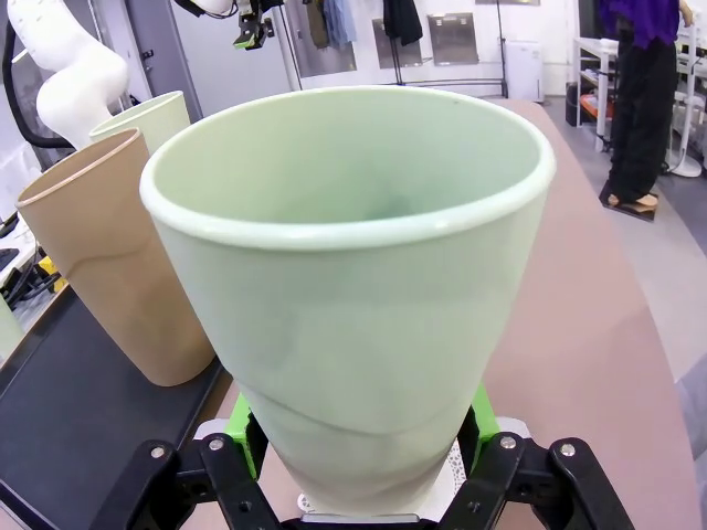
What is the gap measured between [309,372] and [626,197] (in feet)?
7.23

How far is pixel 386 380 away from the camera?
66 millimetres

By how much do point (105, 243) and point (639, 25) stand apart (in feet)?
6.29

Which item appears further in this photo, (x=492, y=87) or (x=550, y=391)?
(x=492, y=87)

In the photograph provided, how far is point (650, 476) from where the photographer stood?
0.14 metres

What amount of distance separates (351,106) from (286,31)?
3.98 m

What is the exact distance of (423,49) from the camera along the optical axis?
330.1 centimetres

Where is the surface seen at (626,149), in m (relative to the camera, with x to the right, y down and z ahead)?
(1.343, -0.639, 1.639)

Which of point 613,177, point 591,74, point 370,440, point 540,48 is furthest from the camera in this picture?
point 540,48

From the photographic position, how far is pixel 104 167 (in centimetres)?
16.0

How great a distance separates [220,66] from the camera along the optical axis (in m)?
3.58

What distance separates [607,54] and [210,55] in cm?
358.7

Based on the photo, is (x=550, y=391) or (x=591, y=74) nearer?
(x=550, y=391)

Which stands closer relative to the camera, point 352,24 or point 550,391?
point 550,391

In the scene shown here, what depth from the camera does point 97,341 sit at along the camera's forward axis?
11.69 inches

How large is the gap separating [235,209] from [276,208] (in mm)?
13

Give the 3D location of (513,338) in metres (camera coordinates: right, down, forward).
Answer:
(0.095, 0.039, 0.236)

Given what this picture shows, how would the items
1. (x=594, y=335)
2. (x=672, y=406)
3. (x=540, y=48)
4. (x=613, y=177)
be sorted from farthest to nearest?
(x=540, y=48) → (x=613, y=177) → (x=594, y=335) → (x=672, y=406)

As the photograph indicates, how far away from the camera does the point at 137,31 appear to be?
3498mm

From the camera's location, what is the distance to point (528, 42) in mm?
2916

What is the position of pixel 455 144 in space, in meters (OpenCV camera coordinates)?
(0.024, -0.034, 0.096)

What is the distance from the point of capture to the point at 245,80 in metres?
3.66

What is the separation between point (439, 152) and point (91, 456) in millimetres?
270
